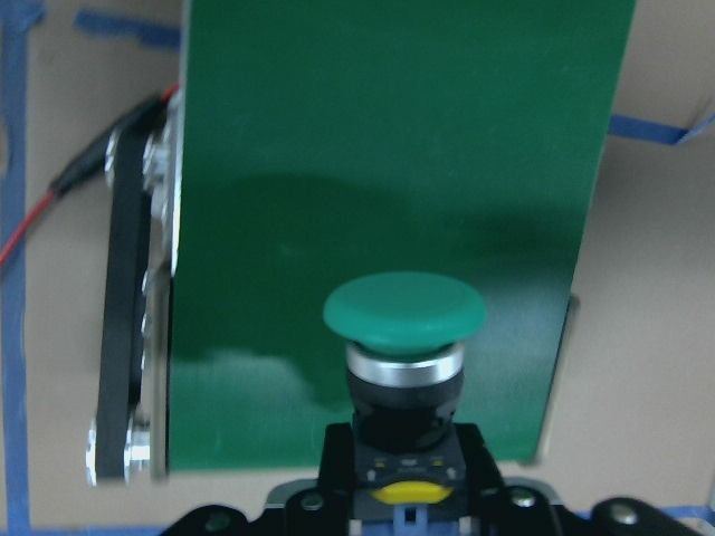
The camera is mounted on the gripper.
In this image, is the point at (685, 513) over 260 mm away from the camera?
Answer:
Yes
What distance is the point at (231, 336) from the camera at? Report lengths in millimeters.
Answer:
179 mm
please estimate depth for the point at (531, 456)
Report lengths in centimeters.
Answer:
21.9 cm
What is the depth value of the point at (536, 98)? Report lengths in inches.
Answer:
7.1 in
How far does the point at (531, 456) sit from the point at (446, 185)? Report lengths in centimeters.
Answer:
12.2 cm
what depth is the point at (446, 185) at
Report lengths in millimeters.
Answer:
181 mm
